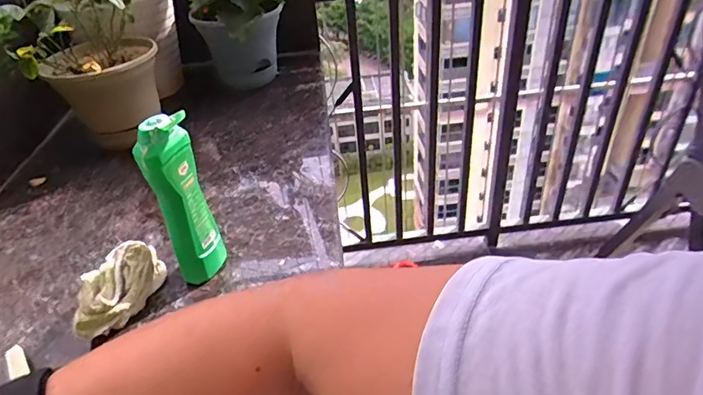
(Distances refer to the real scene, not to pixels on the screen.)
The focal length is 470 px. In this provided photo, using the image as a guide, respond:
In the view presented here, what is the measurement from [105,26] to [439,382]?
872 mm

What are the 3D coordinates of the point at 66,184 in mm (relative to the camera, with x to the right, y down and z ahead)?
(-477, -22, 793)

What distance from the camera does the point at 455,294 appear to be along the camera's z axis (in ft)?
0.636

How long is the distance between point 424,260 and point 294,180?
43.49 inches

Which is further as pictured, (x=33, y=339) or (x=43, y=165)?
(x=43, y=165)

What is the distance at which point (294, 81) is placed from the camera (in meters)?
1.084

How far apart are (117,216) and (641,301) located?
0.708 meters

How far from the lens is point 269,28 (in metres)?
1.026

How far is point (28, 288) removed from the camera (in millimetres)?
598

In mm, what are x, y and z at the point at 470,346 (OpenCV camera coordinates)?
(44, 56, 177)

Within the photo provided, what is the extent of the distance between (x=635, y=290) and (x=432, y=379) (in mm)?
78

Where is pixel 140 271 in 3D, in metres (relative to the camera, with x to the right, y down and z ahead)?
(-0.242, 0.085, 0.541)

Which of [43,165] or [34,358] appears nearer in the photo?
[34,358]

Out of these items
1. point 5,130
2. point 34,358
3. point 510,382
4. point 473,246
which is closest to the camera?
point 510,382

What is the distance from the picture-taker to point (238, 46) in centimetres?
94.6

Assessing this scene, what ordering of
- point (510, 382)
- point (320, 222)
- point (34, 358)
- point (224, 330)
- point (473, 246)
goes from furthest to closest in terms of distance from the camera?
1. point (473, 246)
2. point (320, 222)
3. point (34, 358)
4. point (224, 330)
5. point (510, 382)

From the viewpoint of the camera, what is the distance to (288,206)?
2.239ft

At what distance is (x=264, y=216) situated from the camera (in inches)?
26.42

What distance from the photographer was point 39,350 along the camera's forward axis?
0.521 metres

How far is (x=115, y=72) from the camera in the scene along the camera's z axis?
31.56 inches

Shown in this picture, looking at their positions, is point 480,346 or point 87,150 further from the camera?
point 87,150

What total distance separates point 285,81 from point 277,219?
20.60 inches

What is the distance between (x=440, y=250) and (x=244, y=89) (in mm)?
963
